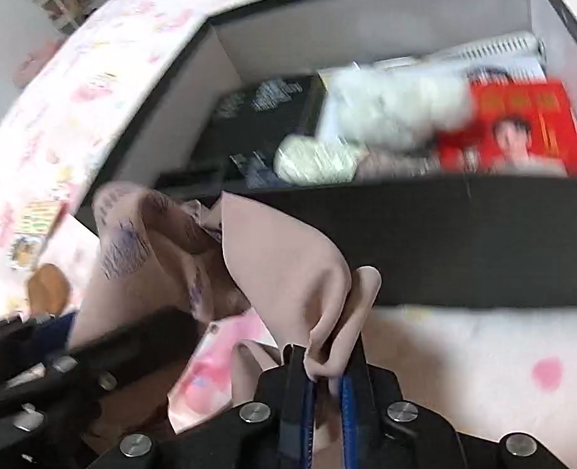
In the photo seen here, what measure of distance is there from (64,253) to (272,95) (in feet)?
0.931

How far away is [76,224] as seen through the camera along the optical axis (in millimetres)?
404

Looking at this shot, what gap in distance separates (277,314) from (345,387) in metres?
0.036

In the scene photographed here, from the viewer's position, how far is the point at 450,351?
7.00 inches

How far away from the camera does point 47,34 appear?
6.419 ft

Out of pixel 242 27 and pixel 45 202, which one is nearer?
pixel 242 27

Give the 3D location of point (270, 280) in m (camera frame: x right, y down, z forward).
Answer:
(-0.006, 0.015, 0.128)

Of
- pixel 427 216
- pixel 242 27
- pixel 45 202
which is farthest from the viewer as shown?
pixel 45 202

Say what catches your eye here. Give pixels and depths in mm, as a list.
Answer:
- white plush [394,102]: 212 mm
- open box [488,246]: 143 mm
- yellow packet [33,224]: 448 mm
- black book [262,114]: 310 mm
- red book [520,127]: 202 mm

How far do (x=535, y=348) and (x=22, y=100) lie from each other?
1238mm

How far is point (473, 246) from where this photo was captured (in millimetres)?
146

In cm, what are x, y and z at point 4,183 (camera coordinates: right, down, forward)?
(-52.8, -9.2, 57.0)

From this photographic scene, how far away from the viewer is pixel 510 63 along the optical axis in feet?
0.797

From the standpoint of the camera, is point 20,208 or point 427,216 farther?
point 20,208

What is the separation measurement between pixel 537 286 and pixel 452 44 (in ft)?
0.811

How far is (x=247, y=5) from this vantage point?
0.321 meters

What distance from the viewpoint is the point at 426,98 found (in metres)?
0.204

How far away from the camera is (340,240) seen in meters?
0.172
